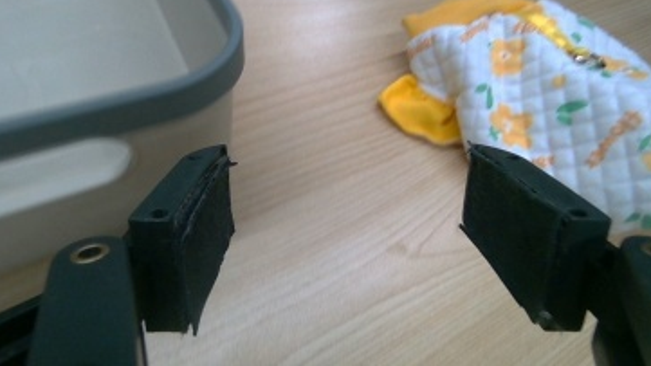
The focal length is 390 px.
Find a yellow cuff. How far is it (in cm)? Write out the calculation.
Location: (424, 116)
Opposite edges: (387, 87), (457, 141)
Apparent span = √((457 - 387)² + (141 - 87)²) = 88 px
True span ≈ 5.7 cm
Distance from the camera = focal length · true span / apparent span = 390 · 5.7 / 88 = 25.3 cm
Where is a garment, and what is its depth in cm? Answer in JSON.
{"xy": [590, 116], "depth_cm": 20.3}
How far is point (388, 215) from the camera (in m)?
0.212
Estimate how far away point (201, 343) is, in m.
0.164
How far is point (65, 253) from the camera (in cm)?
6.7
